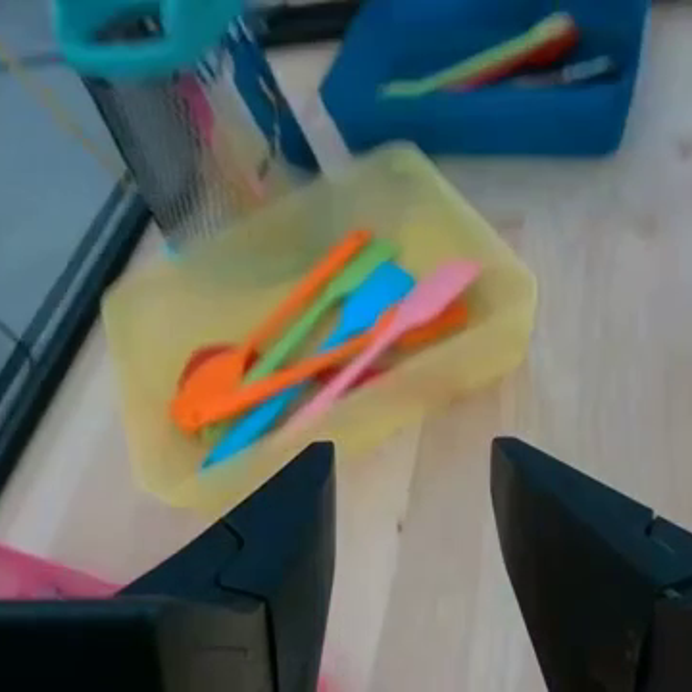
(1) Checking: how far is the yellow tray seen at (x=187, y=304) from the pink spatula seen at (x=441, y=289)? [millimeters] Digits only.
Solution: 192
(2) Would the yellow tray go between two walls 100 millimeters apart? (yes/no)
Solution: No
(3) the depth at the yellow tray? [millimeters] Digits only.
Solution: 475
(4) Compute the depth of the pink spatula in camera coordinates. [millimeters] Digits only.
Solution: 428
